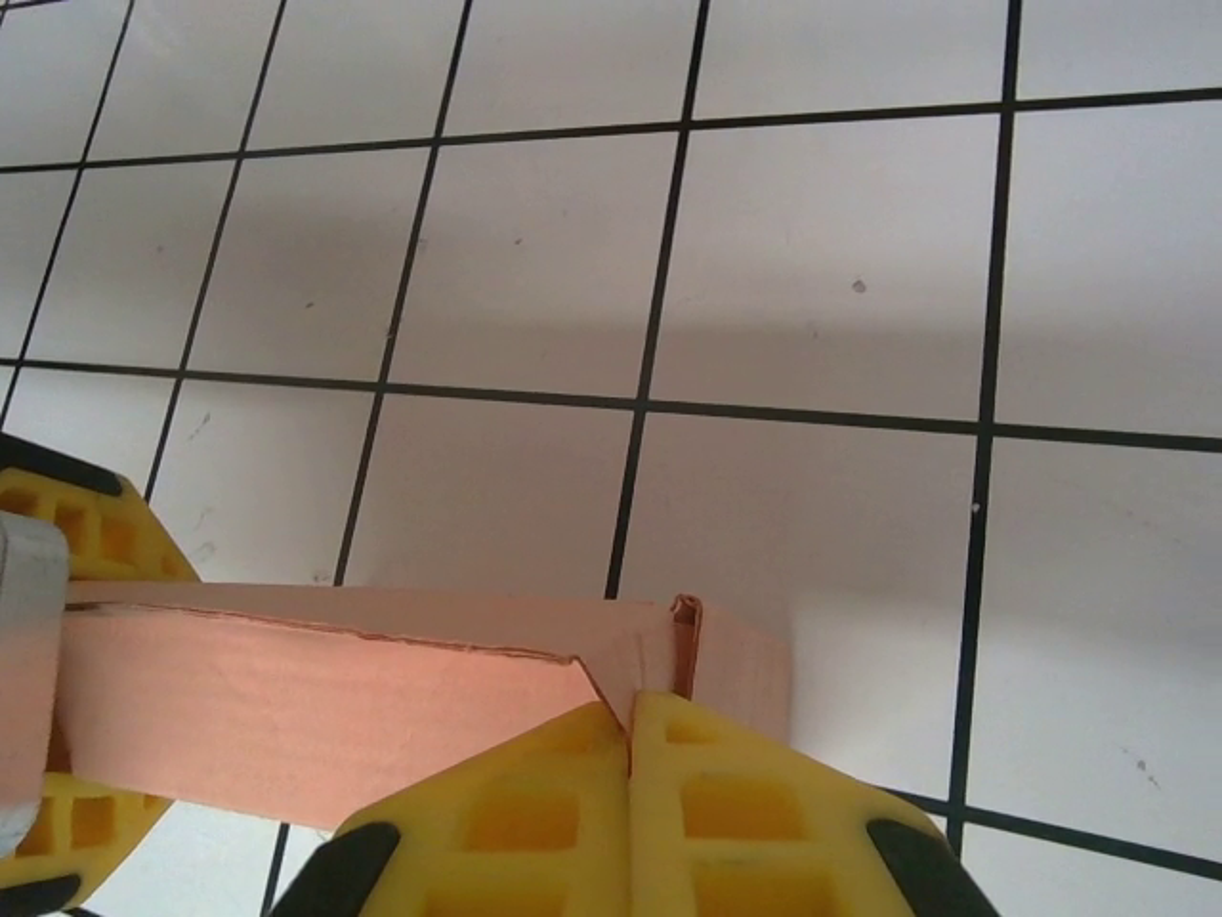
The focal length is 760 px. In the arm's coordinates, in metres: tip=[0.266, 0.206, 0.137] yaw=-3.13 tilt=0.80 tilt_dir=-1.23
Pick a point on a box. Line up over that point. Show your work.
Box: at (327, 709)
Spot straight below the gripper: (770, 711)
Offset right in the image ≈ -0.053 m
Offset up in the image ≈ 0.004 m
Image right, in the arm's axes = (cos(yaw), sin(yaw)) = (cos(-3.13), sin(-3.13)) = (-1.000, -0.012)
Image up, in the arm's axes = (-sin(yaw), cos(yaw)) = (0.012, -1.000)
Move = offset right × image right + offset up × image up = -0.053 × (-1.000, -0.012) + 0.004 × (0.012, -1.000) = (0.053, -0.003) m
Goal = tip + move = (0.266, 0.206) + (0.053, -0.003) = (0.319, 0.203) m
Distance to move = √(0.053² + (-0.003)²) = 0.053 m
Lined up already (within 0.02 m)? 0.053 ≥ 0.02, so no
